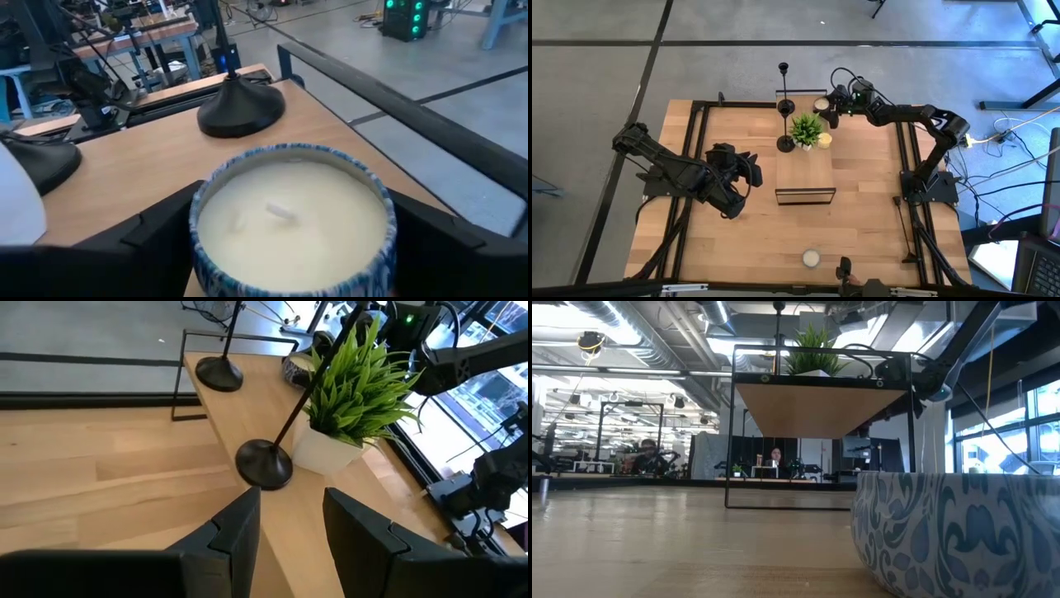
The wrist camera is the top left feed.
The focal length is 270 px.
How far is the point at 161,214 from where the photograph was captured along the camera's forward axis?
0.244 ft

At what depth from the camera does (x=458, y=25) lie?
3.07 metres

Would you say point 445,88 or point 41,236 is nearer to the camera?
point 41,236

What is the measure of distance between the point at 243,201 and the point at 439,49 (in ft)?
10.86

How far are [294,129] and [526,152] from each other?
6.106ft

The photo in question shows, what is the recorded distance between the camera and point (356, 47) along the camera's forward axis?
10.300 feet

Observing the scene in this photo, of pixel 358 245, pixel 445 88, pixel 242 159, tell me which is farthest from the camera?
pixel 445 88

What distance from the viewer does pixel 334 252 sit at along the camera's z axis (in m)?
0.07

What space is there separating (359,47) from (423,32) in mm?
709

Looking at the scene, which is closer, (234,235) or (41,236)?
(234,235)

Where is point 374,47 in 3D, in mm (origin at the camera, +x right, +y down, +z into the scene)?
(1264, -1123, 3012)

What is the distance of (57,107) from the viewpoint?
2074 millimetres

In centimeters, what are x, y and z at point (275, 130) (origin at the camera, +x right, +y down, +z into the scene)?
(0.8, -1.1, 17.9)

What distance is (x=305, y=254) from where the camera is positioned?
0.07m

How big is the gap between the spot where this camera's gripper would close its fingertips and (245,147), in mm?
68

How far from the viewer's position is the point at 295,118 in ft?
0.61

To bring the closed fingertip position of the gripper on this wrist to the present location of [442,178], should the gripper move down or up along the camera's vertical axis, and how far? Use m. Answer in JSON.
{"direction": "down", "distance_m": 0.141}

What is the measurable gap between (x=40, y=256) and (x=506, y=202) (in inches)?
64.41

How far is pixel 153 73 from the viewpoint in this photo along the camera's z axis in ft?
9.65

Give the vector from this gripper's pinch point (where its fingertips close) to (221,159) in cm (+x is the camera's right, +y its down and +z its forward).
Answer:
(-3.6, -1.1, 5.6)

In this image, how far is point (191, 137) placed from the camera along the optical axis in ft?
0.64

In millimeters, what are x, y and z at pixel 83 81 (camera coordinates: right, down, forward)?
(-335, -124, 498)

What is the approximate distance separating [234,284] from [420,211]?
0.185ft

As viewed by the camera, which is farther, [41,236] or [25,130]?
[25,130]

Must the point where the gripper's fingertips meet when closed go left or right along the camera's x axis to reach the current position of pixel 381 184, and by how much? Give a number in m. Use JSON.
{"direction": "right", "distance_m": 0.026}

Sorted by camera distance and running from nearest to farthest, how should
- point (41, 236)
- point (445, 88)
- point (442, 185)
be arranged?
point (41, 236)
point (442, 185)
point (445, 88)

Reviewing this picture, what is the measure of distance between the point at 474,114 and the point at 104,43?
2.38m
